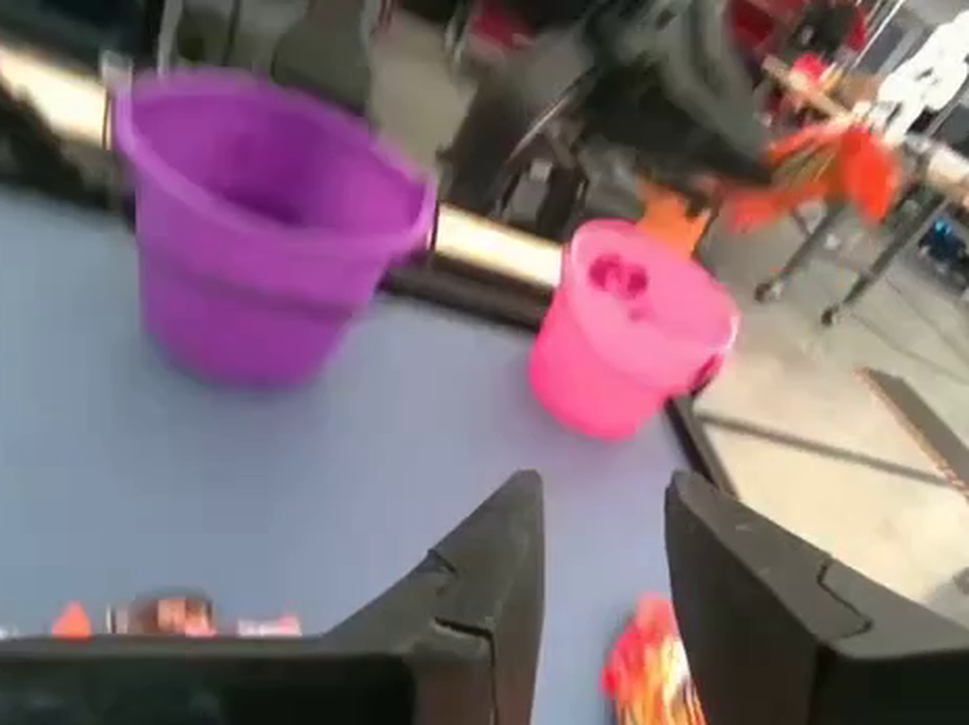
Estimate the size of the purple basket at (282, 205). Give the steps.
Actual span ≈ 16.7 cm
Edge pixels: (144, 319), (323, 105)
Span in pixels = sqrt((323 - 144)^2 + (319 - 105)^2) = 279 px
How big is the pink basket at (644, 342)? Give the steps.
Actual span ≈ 12.7 cm
Edge pixels: (555, 299), (699, 384)
Span in pixels = sqrt((699 - 555)^2 + (384 - 299)^2) = 167 px
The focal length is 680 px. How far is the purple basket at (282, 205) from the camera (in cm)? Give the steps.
Distance from the camera = focal length * actual span / span in pixels = 680 * 16.7 / 279 = 40.7 cm
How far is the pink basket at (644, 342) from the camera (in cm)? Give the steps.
Distance from the camera = focal length * actual span / span in pixels = 680 * 12.7 / 167 = 51.7 cm
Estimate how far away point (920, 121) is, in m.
3.57
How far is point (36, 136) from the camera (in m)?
0.42
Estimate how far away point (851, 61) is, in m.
4.46
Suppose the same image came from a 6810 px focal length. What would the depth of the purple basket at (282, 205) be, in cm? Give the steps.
Distance from the camera = focal length * actual span / span in pixels = 6810 * 16.7 / 279 = 407.6 cm
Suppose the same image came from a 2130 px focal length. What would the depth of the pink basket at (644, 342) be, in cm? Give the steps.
Distance from the camera = focal length * actual span / span in pixels = 2130 * 12.7 / 167 = 162.0 cm
